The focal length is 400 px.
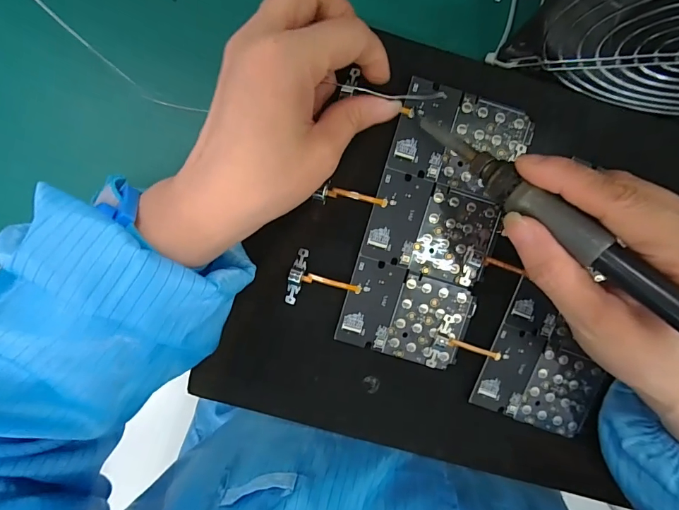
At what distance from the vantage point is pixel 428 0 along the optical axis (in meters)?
0.245

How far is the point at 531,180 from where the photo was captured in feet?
0.581

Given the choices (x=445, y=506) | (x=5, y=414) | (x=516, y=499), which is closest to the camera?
(x=5, y=414)

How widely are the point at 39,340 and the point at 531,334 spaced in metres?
0.268

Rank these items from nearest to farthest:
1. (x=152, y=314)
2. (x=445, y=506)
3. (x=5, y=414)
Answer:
(x=152, y=314) < (x=5, y=414) < (x=445, y=506)

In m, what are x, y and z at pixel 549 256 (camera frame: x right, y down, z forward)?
(0.090, 0.000, 0.170)

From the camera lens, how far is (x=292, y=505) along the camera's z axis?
196mm

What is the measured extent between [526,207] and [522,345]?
0.374ft

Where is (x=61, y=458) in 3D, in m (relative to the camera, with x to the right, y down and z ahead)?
(-0.148, 0.108, 0.211)

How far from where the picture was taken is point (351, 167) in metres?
0.243

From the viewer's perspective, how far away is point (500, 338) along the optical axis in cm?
25.4

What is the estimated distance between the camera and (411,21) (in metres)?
0.246

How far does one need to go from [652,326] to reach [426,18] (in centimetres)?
20.8

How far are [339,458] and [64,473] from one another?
0.150m

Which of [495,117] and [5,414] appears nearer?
[5,414]

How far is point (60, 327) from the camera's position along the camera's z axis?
0.177m

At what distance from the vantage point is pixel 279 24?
174 mm

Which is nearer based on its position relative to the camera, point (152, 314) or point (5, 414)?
point (152, 314)

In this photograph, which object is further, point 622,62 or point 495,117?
point 495,117

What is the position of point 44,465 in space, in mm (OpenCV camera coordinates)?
(-152, 108, 204)

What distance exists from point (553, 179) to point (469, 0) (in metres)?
0.146

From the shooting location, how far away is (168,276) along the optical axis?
6.64 inches

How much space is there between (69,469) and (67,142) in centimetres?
62.4
